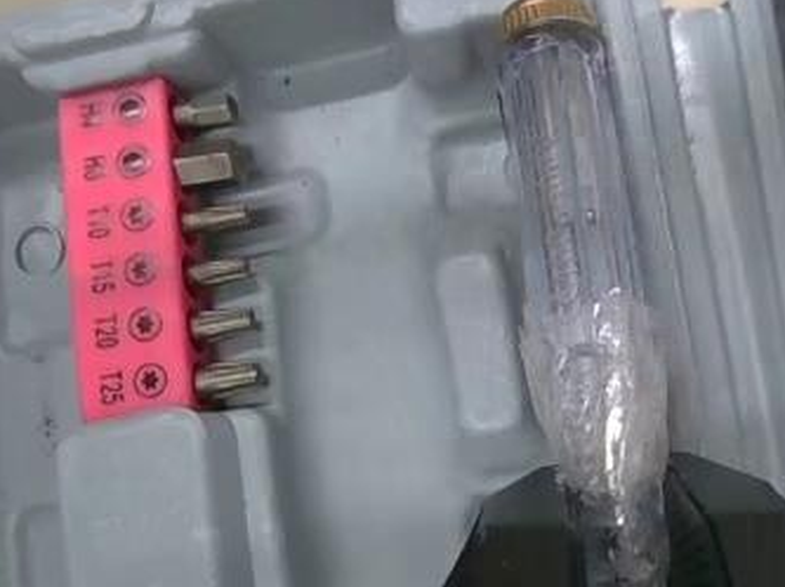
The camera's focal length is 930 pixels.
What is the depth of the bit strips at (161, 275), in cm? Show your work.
Real size ≈ 4.6 cm
Opposite edges: (145, 81), (173, 403)
Size in pixels = sqrt((173 - 145)^2 + (403 - 81)^2) = 323 px
Distance from the camera = focal length * real size / size in pixels = 930 * 4.6 / 323 = 13.2 cm
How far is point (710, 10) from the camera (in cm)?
11.9
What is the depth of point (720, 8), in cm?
11.9
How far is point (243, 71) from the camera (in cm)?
13.4
